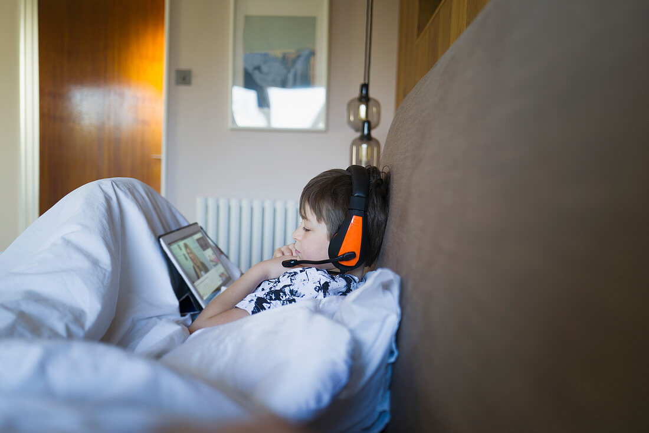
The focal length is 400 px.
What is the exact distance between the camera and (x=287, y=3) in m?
2.42

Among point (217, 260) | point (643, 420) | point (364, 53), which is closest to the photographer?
point (643, 420)

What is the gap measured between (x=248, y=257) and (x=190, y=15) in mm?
1549

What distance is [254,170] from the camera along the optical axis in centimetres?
256

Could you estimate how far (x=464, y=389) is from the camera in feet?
1.25

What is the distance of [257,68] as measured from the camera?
246cm

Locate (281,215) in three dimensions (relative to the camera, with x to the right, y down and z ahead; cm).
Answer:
(-26, -1, 243)

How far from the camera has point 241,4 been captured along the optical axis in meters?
2.43

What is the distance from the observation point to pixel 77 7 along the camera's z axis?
119 inches

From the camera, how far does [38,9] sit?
2.76 metres

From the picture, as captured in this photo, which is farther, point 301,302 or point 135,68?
point 135,68

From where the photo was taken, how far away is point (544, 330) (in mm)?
285

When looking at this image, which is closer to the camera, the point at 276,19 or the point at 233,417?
the point at 233,417

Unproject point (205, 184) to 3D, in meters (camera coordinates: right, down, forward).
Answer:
(-0.77, -0.20, 2.58)

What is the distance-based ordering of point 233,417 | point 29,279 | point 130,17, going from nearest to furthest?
point 233,417 → point 29,279 → point 130,17

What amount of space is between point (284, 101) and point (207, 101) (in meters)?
0.49

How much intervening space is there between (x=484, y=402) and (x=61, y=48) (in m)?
3.66

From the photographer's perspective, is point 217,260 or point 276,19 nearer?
point 217,260

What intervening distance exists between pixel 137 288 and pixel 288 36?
201 cm

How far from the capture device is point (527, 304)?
1.00ft

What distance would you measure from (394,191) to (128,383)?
0.59m

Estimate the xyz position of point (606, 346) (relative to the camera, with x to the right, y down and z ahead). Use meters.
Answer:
(0.17, 0.08, 0.24)

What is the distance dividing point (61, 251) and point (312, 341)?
1.54 ft
